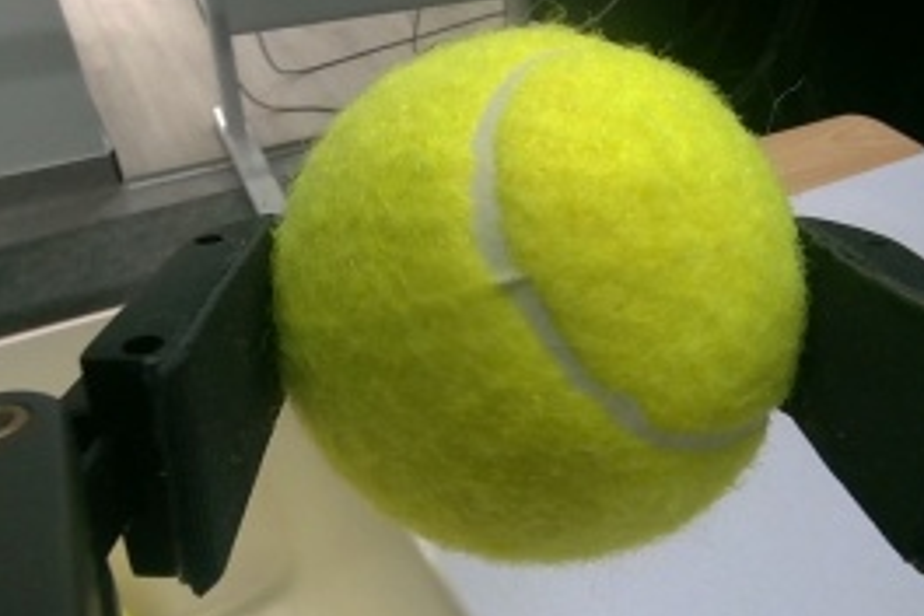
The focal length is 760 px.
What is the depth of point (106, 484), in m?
0.077
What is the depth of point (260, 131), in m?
1.911
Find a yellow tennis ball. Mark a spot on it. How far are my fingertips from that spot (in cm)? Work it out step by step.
Where the fingertips would meet: at (515, 302), depth ≈ 10.8 cm
Yellow tennis ball: at (540, 309), depth ≈ 8.1 cm
Forward = object depth - fingertip depth = 8.1 - 10.8 = -2.7 cm
Right of the fingertips ≈ 0.1 cm
Down from the fingertips ≈ 0.2 cm
Straight-line distance = √(forward² + right² + down²) = √((-2.7)² + 0.1² + 0.2²) = 2.7 cm
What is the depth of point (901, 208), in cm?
55.9
